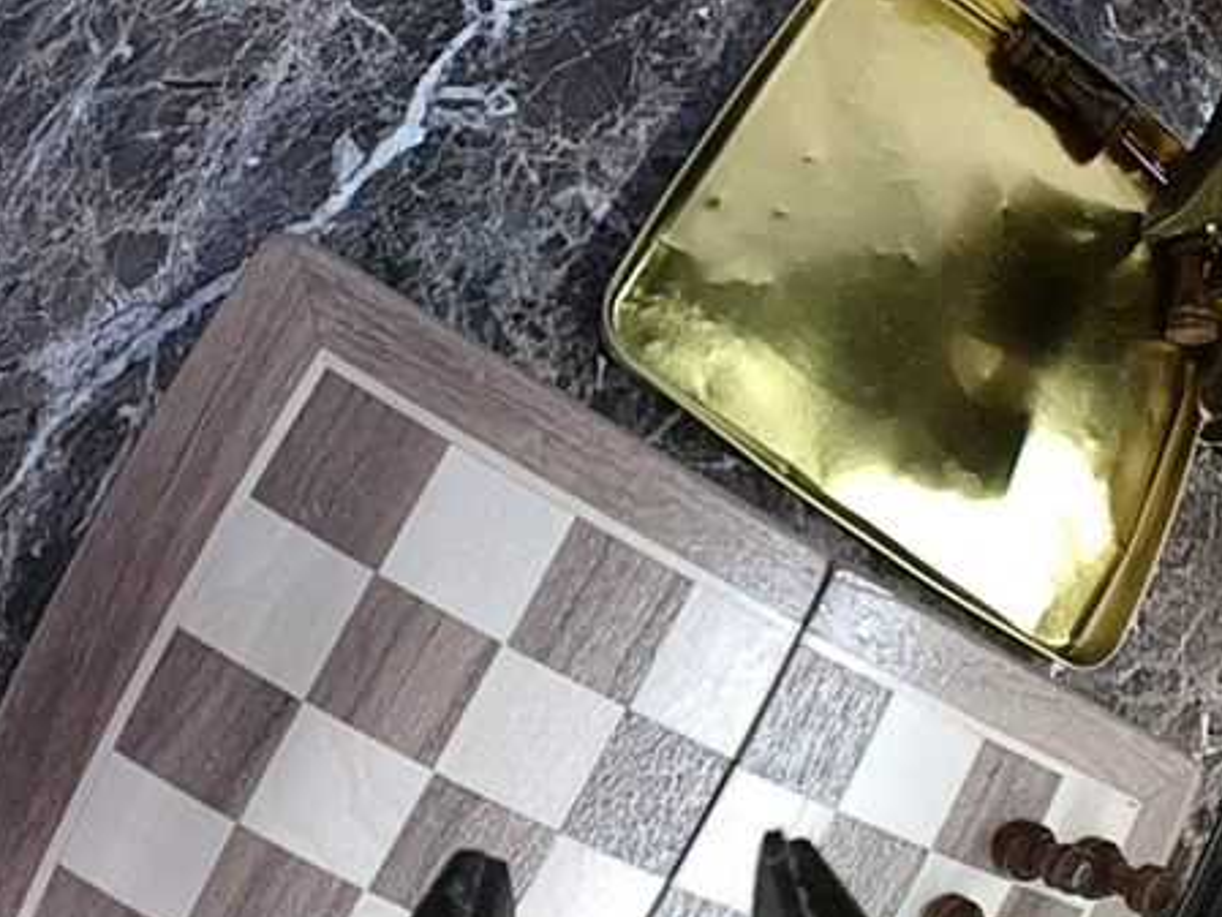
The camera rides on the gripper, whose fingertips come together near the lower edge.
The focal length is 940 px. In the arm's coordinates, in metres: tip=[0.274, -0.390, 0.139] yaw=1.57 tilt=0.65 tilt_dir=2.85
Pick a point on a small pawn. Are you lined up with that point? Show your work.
Small pawn: pixel (1087, 869)
Going straight down, the gripper lands at: (534, 744)
Gap right in the image ≈ 0.123 m
Gap up in the image ≈ -0.040 m
Image right, in the arm's axes = (cos(yaw), sin(yaw)) = (cos(1.57), sin(1.57)) = (0.001, 1.000)
Image up, in the arm's axes = (-sin(yaw), cos(yaw)) = (-1.000, 0.001)
Move = gap right × image right + gap up × image up = 0.123 × (0.001, 1.000) + (-0.040) × (-1.000, 0.001) = (0.040, 0.123) m
Goal = tip + move = (0.274, -0.390) + (0.040, 0.123) = (0.314, -0.267) m
Distance to move = √(0.040² + 0.123²) = 0.129 m
Lined up (within 0.02 m)? 0.129 ≥ 0.02, so no
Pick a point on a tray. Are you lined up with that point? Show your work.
Tray: pixel (894, 278)
Going straight down, the gripper lands at: (534, 744)
Gap right in the image ≈ 0.101 m
Gap up in the image ≈ 0.114 m
Image right, in the arm's axes = (cos(yaw), sin(yaw)) = (cos(1.57), sin(1.57)) = (0.001, 1.000)
Image up, in the arm's axes = (-sin(yaw), cos(yaw)) = (-1.000, 0.001)
Move = gap right × image right + gap up × image up = 0.101 × (0.001, 1.000) + 0.114 × (-1.000, 0.001) = (-0.114, 0.101) m
Goal = tip + move = (0.274, -0.390) + (-0.114, 0.101) = (0.160, -0.289) m
Distance to move = √((-0.114)² + 0.101²) = 0.152 m
Lined up (within 0.02 m)? 0.152 ≥ 0.02, so no
